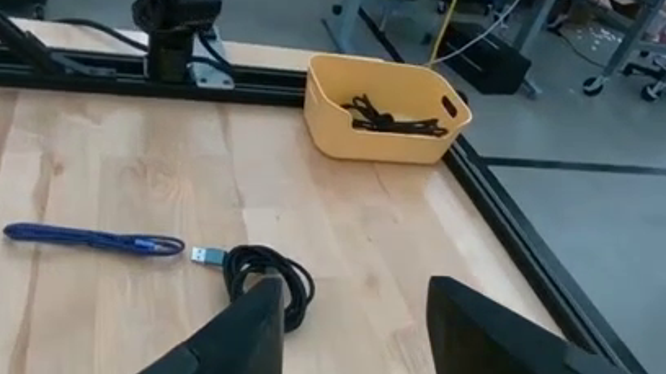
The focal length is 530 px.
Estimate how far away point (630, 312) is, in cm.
184.8
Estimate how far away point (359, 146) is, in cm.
64.7
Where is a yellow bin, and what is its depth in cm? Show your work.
Position in the image: (410, 92)
Edges: (306, 103), (468, 121)
Span in pixels = √((468 − 306)² + (121 − 103)²) = 163 px
Real span ≈ 20.8 cm
Depth = focal length × real span / span in pixels = 530 × 20.8 / 163 = 67.6 cm
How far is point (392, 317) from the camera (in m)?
0.486
